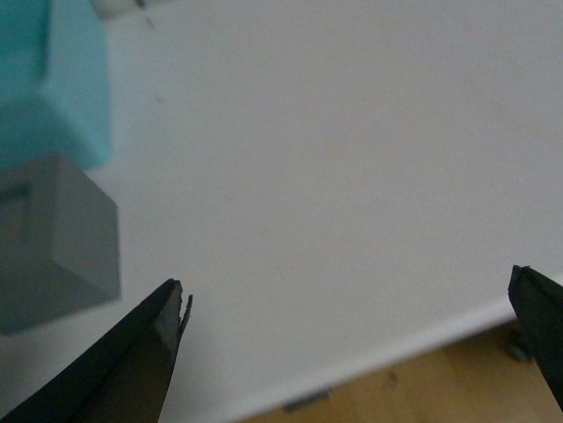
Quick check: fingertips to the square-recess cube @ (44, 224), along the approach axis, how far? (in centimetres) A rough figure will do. 13
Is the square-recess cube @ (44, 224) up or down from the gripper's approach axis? down
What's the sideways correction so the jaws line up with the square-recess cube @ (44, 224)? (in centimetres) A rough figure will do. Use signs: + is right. -17
